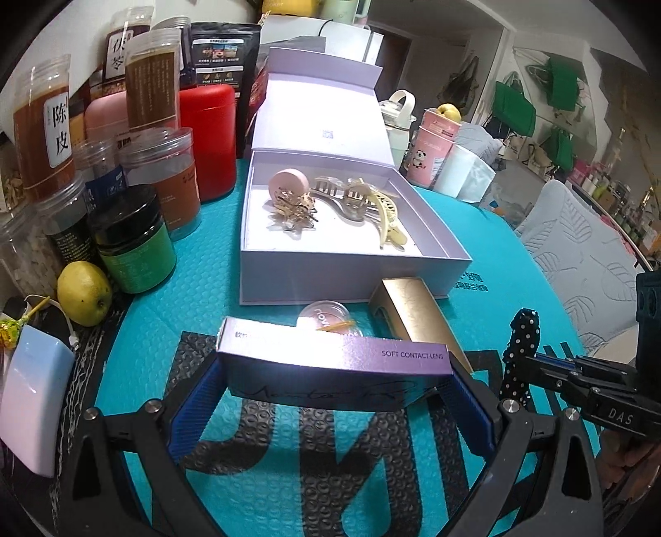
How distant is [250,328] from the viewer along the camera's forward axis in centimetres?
8.3

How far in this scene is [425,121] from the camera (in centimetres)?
43.2

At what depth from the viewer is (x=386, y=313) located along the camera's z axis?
0.666ft

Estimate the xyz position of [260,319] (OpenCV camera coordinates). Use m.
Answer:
(-0.057, 0.033, 0.202)

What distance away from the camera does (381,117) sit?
0.396 m

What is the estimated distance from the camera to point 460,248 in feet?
0.817

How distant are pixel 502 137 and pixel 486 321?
2.047 m

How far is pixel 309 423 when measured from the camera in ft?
0.499

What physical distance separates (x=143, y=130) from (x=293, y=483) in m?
0.315

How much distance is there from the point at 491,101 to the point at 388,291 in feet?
6.988

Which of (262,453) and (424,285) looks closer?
(262,453)

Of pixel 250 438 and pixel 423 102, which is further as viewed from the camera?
pixel 423 102

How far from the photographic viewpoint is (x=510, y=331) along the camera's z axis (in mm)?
257

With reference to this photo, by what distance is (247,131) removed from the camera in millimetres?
372

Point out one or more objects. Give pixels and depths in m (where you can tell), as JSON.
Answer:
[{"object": "red canister", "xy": [208, 136], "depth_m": 0.242}, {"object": "lemon", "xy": [84, 292]}, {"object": "round pink compact", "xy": [289, 184], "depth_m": 0.294}, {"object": "open lilac gift box", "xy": [313, 272], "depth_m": 0.198}, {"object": "green-labelled pot", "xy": [134, 239], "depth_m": 0.155}, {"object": "pale blue power bank", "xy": [35, 396]}]

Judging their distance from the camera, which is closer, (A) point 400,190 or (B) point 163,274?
(B) point 163,274

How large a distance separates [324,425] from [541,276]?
49.6 cm

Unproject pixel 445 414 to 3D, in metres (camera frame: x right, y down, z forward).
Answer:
(0.096, 0.111, 0.172)
